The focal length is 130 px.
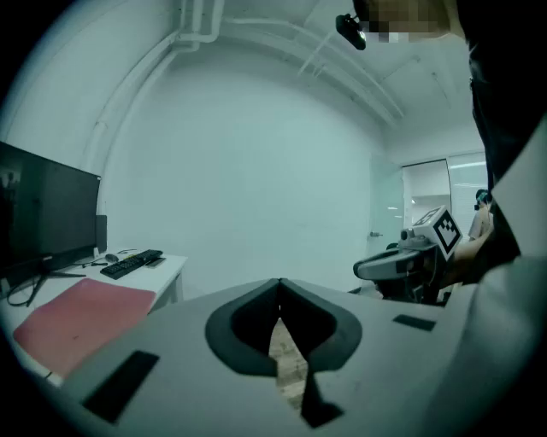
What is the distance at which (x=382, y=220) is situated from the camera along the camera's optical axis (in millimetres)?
2106

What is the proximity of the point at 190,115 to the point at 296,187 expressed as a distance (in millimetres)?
1217

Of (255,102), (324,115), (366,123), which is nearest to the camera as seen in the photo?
(255,102)

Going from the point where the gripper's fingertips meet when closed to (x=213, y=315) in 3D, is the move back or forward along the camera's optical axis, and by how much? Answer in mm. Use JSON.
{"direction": "back", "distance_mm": 58}

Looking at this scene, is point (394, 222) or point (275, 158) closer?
point (275, 158)

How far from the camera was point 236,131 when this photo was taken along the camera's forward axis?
1012 mm

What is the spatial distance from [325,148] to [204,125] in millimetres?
1372

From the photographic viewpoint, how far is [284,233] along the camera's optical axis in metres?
1.239

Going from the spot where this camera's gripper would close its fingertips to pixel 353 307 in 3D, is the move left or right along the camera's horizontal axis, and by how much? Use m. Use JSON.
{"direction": "right", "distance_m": 0.033}

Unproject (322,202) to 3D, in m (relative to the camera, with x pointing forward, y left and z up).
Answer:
(1.449, -0.538, 0.175)

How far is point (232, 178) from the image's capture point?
40.29 inches

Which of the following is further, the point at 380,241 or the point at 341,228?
the point at 380,241

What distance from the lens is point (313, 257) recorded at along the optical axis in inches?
55.31

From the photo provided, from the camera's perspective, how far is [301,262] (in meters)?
1.335

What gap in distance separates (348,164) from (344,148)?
0.834 ft

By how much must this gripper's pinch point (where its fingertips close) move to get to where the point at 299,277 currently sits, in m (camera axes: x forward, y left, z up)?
(1.220, -0.245, -0.610)

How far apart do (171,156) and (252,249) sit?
1.041 m

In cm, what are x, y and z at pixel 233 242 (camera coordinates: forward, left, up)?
(103.9, 35.8, -21.1)

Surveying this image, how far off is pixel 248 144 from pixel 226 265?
1081mm

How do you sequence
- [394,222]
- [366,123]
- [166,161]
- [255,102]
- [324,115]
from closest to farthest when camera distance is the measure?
[166,161], [255,102], [324,115], [366,123], [394,222]

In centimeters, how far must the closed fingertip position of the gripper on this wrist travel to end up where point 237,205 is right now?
100.6

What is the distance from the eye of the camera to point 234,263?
3.420ft

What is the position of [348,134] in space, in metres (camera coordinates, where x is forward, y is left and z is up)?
(1.717, -1.162, 1.353)

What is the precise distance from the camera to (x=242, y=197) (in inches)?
41.83

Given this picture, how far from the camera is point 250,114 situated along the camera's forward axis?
3.475 feet

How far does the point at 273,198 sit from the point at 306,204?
388 mm

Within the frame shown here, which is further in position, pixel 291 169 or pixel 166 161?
pixel 291 169
